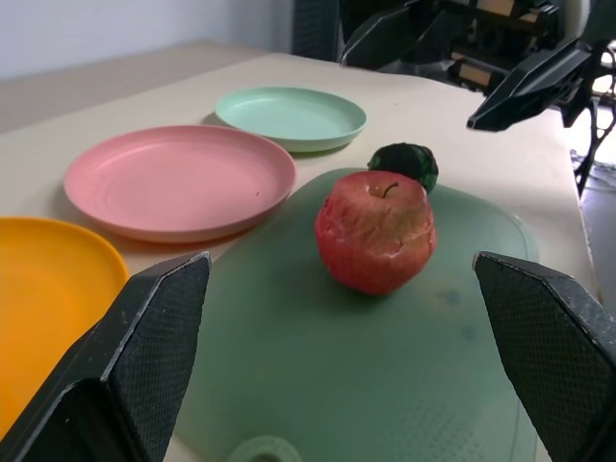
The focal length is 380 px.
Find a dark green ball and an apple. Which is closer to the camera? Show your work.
Dark green ball: pixel (414, 161), depth ≈ 30.8 cm
Apple: pixel (375, 220), depth ≈ 21.3 cm
Comparison: 21.3 < 30.8
Closer: apple
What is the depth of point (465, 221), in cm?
33.1
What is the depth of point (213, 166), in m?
0.371
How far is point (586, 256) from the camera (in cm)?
30.1
